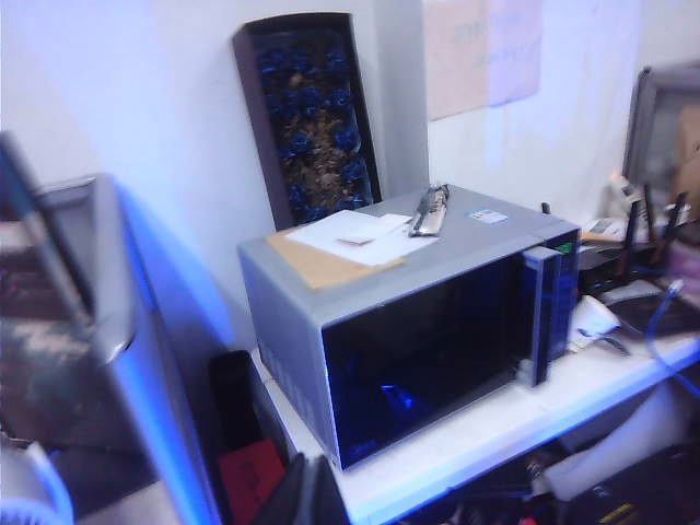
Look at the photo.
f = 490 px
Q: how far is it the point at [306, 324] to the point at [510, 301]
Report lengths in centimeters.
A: about 35.1 centimeters
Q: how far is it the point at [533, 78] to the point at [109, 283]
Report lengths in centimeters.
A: about 95.2 centimeters
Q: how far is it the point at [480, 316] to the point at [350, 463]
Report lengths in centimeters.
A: about 32.8 centimeters
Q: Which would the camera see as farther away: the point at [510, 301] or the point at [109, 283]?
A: the point at [510, 301]
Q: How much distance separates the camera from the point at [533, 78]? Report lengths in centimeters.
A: about 108.0 centimeters
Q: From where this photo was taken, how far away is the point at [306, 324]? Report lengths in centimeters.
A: about 61.1 centimeters
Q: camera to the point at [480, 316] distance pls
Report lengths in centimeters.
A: about 85.4 centimeters
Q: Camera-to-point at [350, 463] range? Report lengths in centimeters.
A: about 70.5 centimeters
